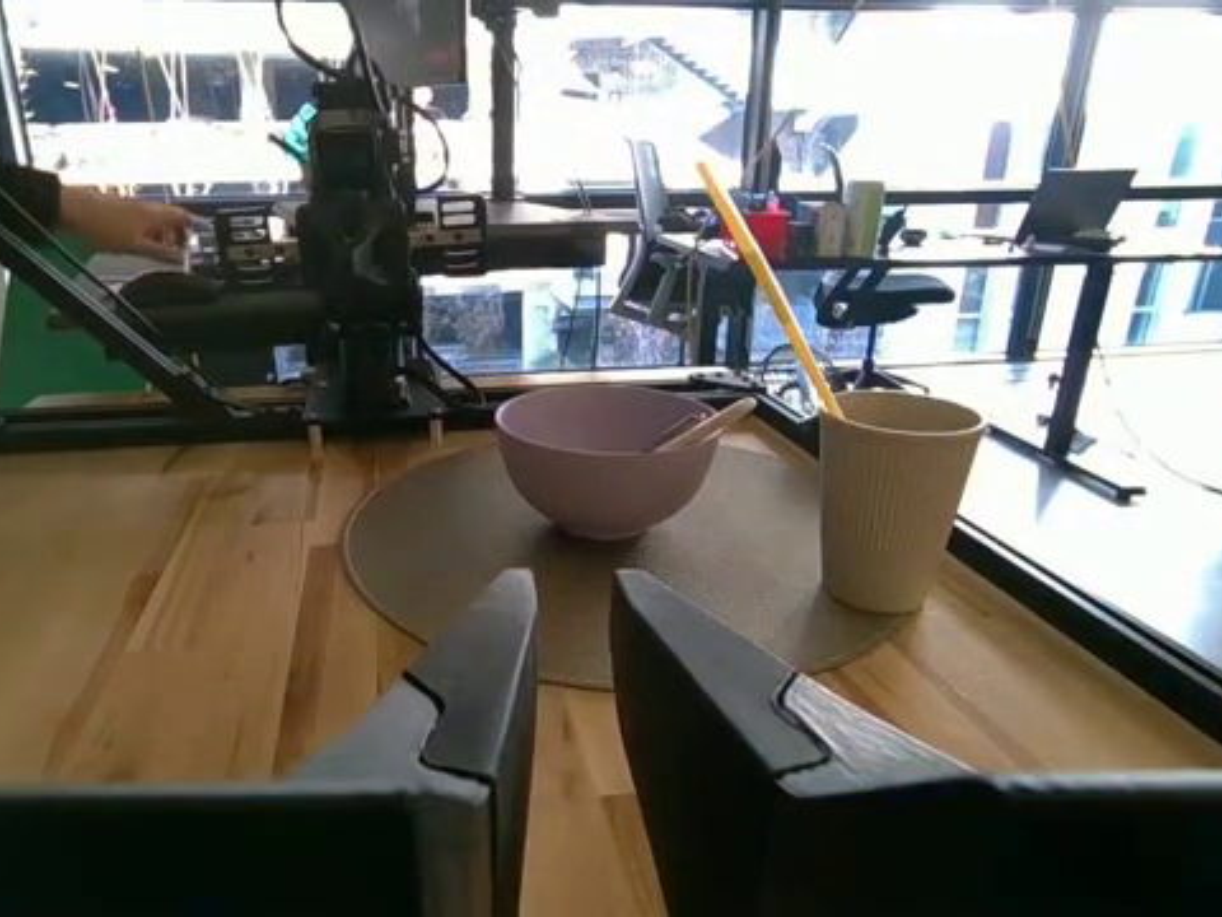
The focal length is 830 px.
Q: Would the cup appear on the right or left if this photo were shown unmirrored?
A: right
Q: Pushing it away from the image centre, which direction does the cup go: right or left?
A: right
